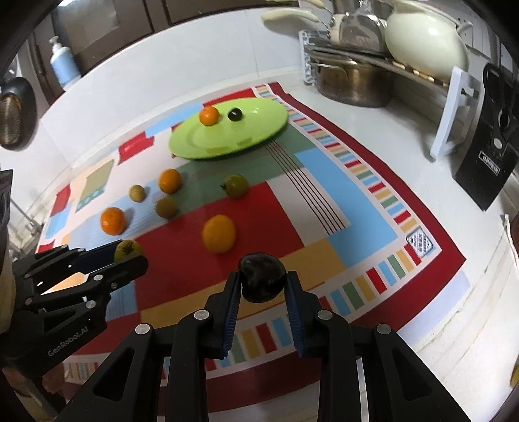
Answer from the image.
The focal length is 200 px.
width of the glossy dark purple fruit at (262,273) (cm)	2.5
more distant of the green plate / the glossy dark purple fruit at (262,273)	green plate
the brownish-yellow round fruit at (166,208) distance from viewpoint (cm)	22.0
